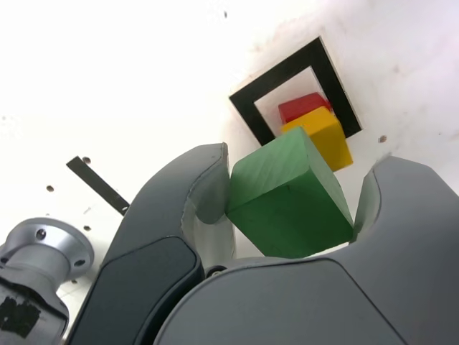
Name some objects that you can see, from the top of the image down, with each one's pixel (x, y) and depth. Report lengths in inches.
- red cube: [290, 111]; 10.0 in
- yellow cube: [323, 129]; 8.1 in

